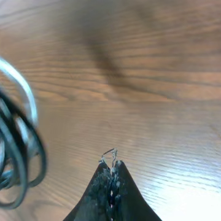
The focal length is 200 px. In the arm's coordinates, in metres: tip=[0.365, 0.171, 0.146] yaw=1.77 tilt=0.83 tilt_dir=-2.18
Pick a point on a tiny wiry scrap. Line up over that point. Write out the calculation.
Tiny wiry scrap: pixel (108, 154)
Spot straight below the gripper: (192, 157)
Offset right in the image ≈ -0.117 m
Offset up in the image ≈ -0.004 m
Image right, in the arm's axes = (cos(yaw), sin(yaw)) = (cos(1.77), sin(1.77)) = (-0.198, 0.980)
Image up, in the arm's axes = (-sin(yaw), cos(yaw)) = (-0.980, -0.198)
Move = offset right × image right + offset up × image up = -0.117 × (-0.198, 0.980) + (-0.004) × (-0.980, -0.198) = (0.027, -0.114) m
New position = tip + move = (0.365, 0.171) + (0.027, -0.114) = (0.392, 0.057) m
Distance to move = √(0.027² + (-0.114)²) = 0.117 m
Lined up before moving (within 0.02 m)? 0.117 ≥ 0.02, so no
